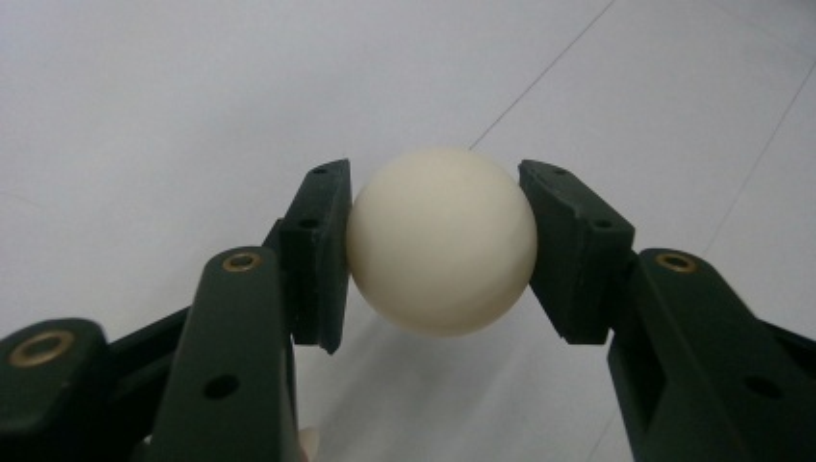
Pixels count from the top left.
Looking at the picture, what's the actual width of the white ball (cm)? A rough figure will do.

roughly 4 centimeters

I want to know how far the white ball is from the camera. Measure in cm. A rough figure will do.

roughly 9 centimeters

